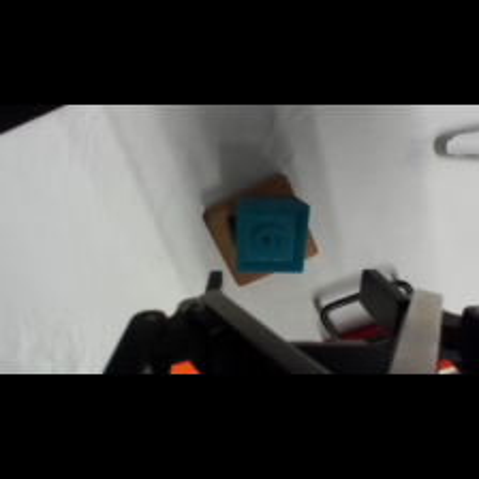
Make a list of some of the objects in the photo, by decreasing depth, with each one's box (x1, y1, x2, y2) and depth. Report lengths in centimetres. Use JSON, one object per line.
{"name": "brown wooden coaster", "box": [203, 173, 319, 287], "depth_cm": 24.6}
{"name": "teal plastic cube", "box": [235, 197, 310, 274], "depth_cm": 19.6}

